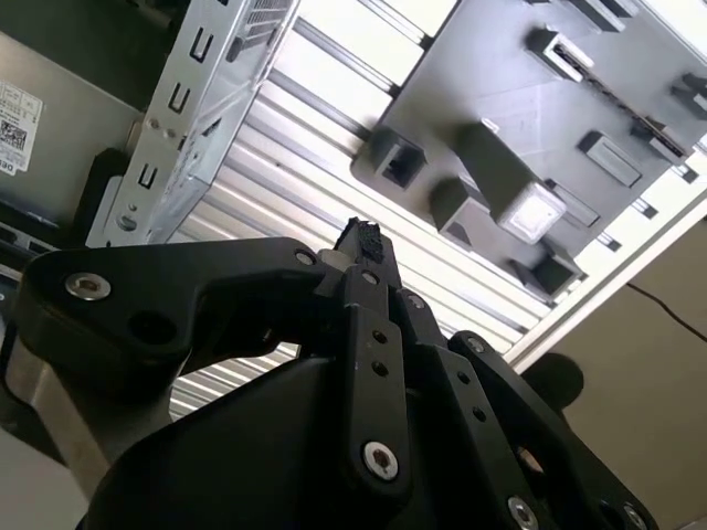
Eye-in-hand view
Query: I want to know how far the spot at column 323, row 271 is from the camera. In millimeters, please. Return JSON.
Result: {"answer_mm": 115}
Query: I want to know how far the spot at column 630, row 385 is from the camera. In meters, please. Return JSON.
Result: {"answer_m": 1.663}
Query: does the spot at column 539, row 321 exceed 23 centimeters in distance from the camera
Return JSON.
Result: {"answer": true}
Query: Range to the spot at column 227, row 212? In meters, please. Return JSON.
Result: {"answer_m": 0.382}
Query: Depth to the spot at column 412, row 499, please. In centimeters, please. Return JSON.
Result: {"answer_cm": 6.7}
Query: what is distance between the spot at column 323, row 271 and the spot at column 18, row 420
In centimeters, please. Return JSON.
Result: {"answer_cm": 6.9}
